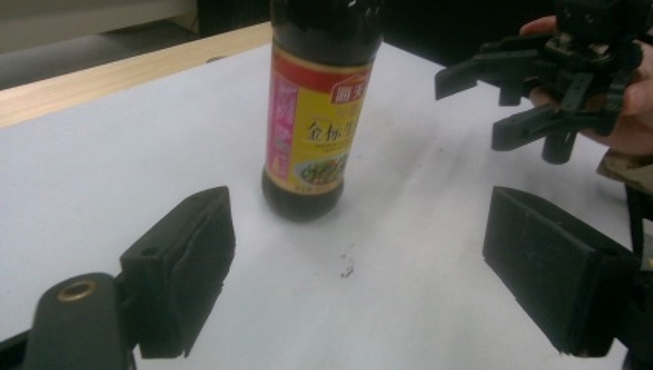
Is the spot at pixel x=341, y=301 less than 10 cm away from where the picture was taken? Answer: No
ok so the spot at pixel x=344, y=227 and the spot at pixel x=532, y=181, which one is further away from the camera in this shot Answer: That would be the spot at pixel x=532, y=181.
In terms of distance from the camera, by what margin does the spot at pixel x=177, y=39 exceed the spot at pixel x=453, y=347? Answer: by 174.5 cm
Work out how far the spot at pixel x=310, y=259 is from the camera's viewpoint. Answer: The spot at pixel x=310, y=259 sits about 24.3 cm away.
Camera distance of the spot at pixel x=76, y=238? Answer: 22.4 cm.
How far is it from the spot at pixel x=341, y=301 over to the spot at pixel x=532, y=181? Answer: Around 26.7 cm.
